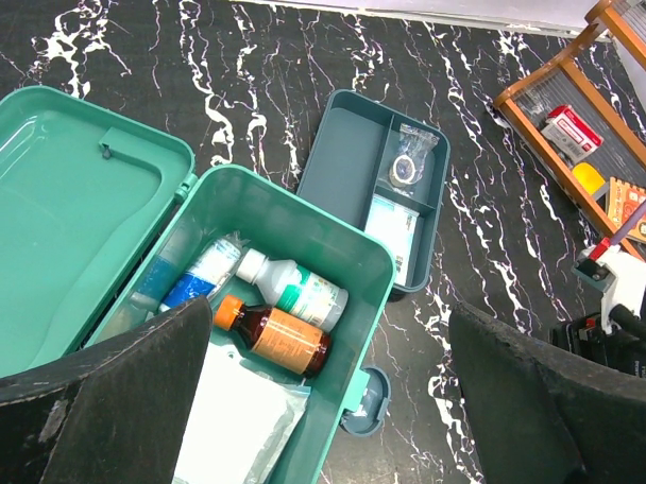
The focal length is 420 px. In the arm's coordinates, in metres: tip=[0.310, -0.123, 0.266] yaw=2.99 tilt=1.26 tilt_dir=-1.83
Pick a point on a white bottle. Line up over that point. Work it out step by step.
White bottle: at (289, 287)
Where the gripper would land: (253, 367)
Offset right in the picture ~ 0.028 m
Offset up in the picture ~ 0.072 m
Picture right, in the arm's axes = (cos(yaw), sin(yaw)) = (cos(2.99), sin(2.99)) = (-0.989, 0.151)
Picture up, in the arm's axes = (-sin(yaw), cos(yaw)) = (-0.151, -0.989)
Move = offset right * picture right + offset up * picture up = 0.028 * (-0.989, 0.151) + 0.072 * (-0.151, -0.989) = (-0.039, -0.067) m
Target = tip + move = (0.310, -0.123) + (-0.039, -0.067) = (0.271, -0.190) m
Distance to move = sqrt((-0.039)**2 + (-0.067)**2) = 0.078 m
Lined up before the move (within 0.02 m)? 0.078 >= 0.02, so no
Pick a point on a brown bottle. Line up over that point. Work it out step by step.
Brown bottle: at (272, 333)
Where the gripper would land: (253, 367)
Offset right in the picture ~ 0.016 m
Offset up in the picture ~ 0.031 m
Picture right, in the arm's axes = (cos(yaw), sin(yaw)) = (cos(2.99), sin(2.99)) = (-0.989, 0.151)
Picture up, in the arm's axes = (-sin(yaw), cos(yaw)) = (-0.151, -0.989)
Move = offset right * picture right + offset up * picture up = 0.016 * (-0.989, 0.151) + 0.031 * (-0.151, -0.989) = (-0.021, -0.028) m
Target = tip + move = (0.310, -0.123) + (-0.021, -0.028) = (0.289, -0.151) m
Distance to move = sqrt((-0.021)**2 + (-0.028)**2) = 0.035 m
Lined up before the move (within 0.02 m)? 0.035 >= 0.02, so no
